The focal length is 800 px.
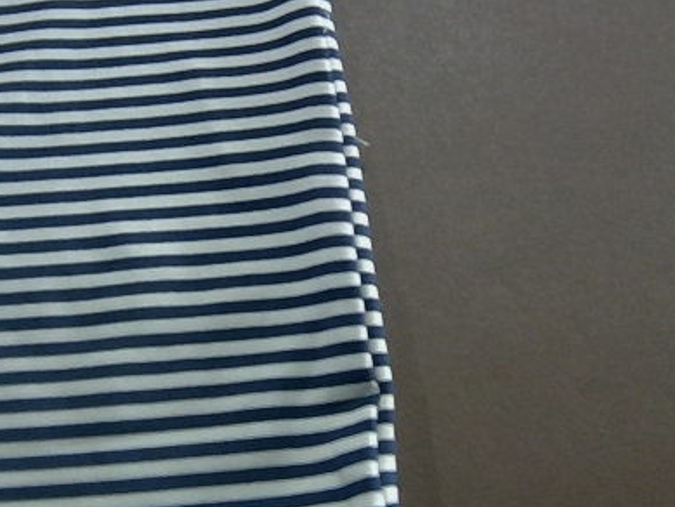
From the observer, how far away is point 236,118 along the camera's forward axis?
7.97 inches

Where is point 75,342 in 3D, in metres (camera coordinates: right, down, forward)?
(-0.060, 0.021, 0.183)

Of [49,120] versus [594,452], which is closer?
[594,452]

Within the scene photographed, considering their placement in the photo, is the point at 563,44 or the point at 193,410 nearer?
the point at 193,410

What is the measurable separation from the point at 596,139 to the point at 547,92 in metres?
0.018

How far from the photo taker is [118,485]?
17.2cm

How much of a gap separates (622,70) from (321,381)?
0.377 ft

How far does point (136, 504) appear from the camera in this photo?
17.1 centimetres

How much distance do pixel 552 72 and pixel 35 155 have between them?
0.135 metres

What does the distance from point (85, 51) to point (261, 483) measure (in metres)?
0.121

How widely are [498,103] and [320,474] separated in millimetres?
104

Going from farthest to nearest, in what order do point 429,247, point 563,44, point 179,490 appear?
point 563,44, point 429,247, point 179,490

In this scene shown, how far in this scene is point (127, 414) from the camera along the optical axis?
177 mm

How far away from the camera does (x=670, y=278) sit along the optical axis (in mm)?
192

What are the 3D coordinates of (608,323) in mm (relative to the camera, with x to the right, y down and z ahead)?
(63, 16, 188)

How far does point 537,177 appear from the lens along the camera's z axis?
201 mm

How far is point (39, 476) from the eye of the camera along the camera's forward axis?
0.173 meters

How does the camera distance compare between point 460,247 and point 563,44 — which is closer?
point 460,247

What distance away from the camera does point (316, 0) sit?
0.211 m

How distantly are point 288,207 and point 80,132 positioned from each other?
5.8 centimetres

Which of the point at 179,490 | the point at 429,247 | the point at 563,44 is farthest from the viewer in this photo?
the point at 563,44

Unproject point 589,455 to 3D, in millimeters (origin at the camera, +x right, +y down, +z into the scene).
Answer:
(55, 44, 177)

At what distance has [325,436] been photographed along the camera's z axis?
0.175 metres
